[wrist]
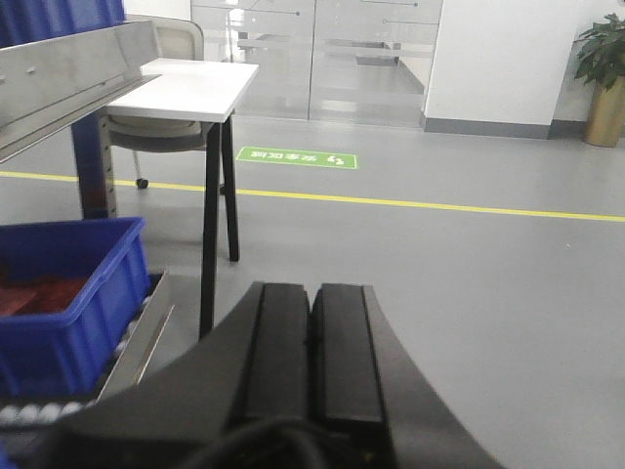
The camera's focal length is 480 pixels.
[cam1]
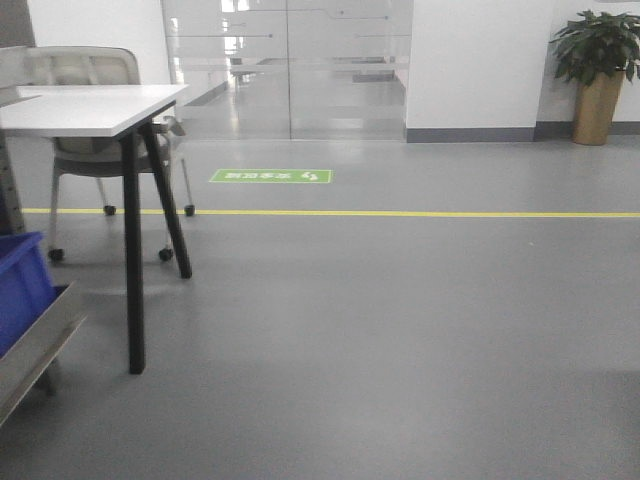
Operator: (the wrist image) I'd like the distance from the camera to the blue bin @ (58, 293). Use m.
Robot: Around 1.077 metres.
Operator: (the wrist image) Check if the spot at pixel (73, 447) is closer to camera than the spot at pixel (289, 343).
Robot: Yes
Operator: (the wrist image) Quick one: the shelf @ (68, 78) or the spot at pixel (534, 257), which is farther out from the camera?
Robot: The spot at pixel (534, 257) is deeper.
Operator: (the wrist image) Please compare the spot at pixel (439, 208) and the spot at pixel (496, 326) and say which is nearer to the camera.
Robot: The spot at pixel (496, 326) is in front.
